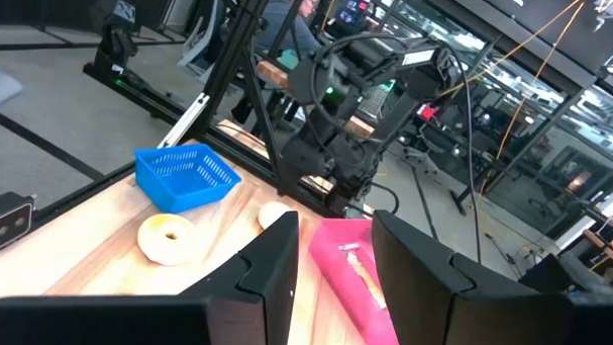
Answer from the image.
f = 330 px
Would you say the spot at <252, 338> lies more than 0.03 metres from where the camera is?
yes
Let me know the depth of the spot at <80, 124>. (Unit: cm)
Approximately 197.8 centimetres.
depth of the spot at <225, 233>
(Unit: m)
Roughly 0.561 metres from the viewpoint.
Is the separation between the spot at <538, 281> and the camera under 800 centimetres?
yes
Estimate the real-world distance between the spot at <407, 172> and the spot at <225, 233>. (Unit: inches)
Close to 165.6 inches.
